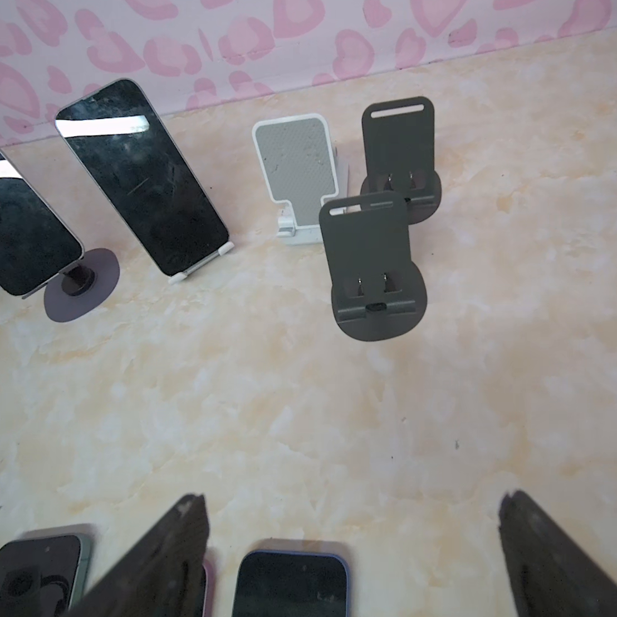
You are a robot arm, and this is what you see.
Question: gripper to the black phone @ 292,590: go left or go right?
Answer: Left for the black phone @ 292,590.

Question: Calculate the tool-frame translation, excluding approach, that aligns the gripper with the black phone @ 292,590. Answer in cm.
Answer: It's 3.5 centimetres to the left and 15.7 centimetres down.

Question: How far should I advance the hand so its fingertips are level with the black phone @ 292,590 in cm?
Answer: About 6.6 centimetres.

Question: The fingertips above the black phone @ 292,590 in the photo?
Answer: Yes.

